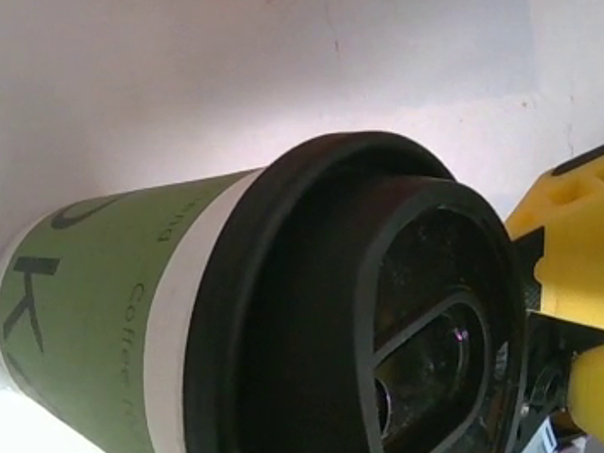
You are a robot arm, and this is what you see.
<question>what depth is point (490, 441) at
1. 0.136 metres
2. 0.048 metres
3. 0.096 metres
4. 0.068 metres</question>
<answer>1</answer>
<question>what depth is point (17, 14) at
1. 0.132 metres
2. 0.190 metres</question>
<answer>2</answer>
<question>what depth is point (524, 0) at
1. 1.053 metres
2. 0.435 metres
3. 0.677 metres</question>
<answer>2</answer>
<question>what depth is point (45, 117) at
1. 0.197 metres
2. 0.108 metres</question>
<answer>1</answer>
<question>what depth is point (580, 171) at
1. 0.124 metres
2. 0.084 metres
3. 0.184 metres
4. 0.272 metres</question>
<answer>3</answer>
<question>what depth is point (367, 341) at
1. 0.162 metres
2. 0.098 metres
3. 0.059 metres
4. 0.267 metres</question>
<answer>2</answer>
